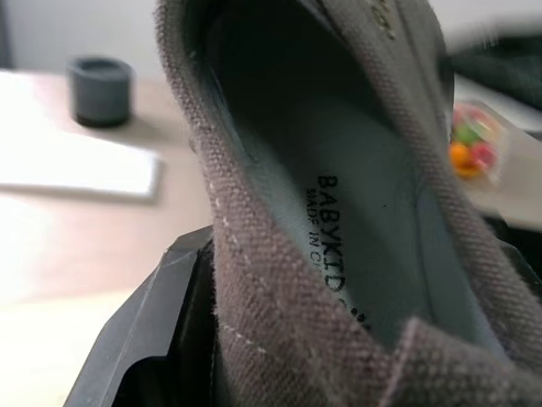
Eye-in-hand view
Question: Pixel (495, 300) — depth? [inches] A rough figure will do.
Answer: 2in from the camera.

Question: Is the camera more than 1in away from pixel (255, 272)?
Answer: yes

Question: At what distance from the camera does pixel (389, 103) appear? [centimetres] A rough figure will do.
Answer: Looks like 7cm.

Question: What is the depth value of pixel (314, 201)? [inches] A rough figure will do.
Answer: 4in from the camera.

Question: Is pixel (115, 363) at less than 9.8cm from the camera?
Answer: yes

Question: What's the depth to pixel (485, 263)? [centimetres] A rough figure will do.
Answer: That's 6cm.

